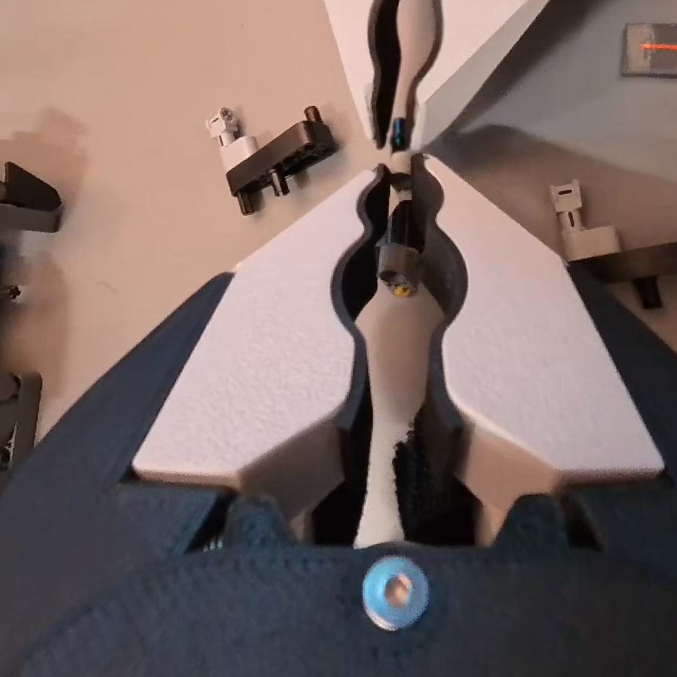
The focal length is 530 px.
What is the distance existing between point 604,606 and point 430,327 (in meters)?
0.117

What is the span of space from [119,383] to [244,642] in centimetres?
4.0

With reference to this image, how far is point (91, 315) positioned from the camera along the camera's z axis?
20.9cm

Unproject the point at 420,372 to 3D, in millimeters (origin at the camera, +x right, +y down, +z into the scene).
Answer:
(26, 9, 168)

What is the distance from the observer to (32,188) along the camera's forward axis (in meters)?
0.198

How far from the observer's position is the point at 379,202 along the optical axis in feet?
0.393

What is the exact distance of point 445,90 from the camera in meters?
0.121

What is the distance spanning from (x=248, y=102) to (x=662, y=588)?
181mm

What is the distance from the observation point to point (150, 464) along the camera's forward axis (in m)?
0.072

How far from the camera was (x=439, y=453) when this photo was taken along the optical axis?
8.0 cm

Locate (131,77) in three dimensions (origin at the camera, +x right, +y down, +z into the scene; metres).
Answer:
(-0.080, -0.102, 0.200)

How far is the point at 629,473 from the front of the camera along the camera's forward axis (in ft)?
0.212

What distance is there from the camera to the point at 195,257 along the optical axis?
0.635 ft

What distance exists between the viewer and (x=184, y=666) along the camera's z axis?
54 millimetres

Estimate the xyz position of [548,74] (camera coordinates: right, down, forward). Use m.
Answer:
(0.066, -0.082, 0.147)
